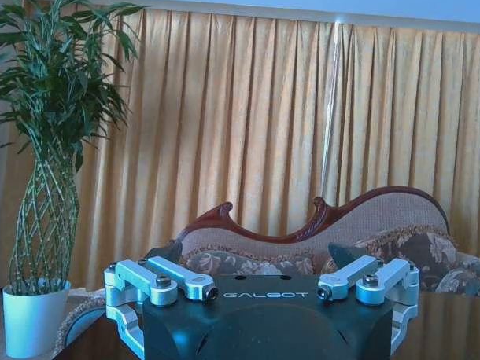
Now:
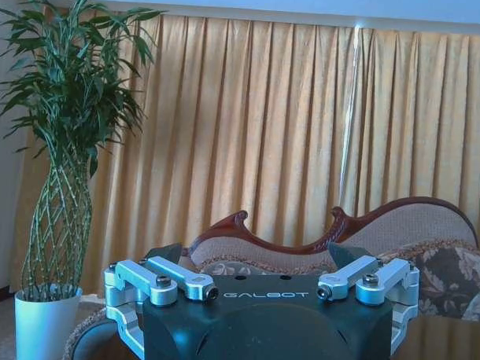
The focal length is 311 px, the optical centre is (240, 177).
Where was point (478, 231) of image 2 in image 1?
[449, 217]
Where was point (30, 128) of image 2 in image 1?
[13, 123]
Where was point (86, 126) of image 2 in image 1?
[70, 121]
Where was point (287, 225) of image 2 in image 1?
[271, 215]
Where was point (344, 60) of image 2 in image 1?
[324, 55]
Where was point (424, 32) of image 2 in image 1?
[401, 28]
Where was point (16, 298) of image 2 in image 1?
[4, 292]
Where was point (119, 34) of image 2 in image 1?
[101, 28]
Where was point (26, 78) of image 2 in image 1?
[8, 73]
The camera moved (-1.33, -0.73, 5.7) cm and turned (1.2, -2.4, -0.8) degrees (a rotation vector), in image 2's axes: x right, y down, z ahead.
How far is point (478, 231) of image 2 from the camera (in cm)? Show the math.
In image 1: (449, 217)
Lens distortion: small
Corrected for the turn = (449, 217) rotated by (-1.2, 2.4, 0.8) degrees = (469, 228)
Parallax in x = 469 − 478 = -9 px, too small to triangulate
Estimated depth ≈ 231.3 cm
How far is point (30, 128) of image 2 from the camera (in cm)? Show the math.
In image 1: (13, 123)
Lens distortion: small
Corrected for the turn = (13, 123) rotated by (-1.2, 2.4, 0.8) degrees = (34, 128)
Parallax in x = 34 − 30 = 4 px, too small to triangulate
Estimated depth ≈ 247.3 cm
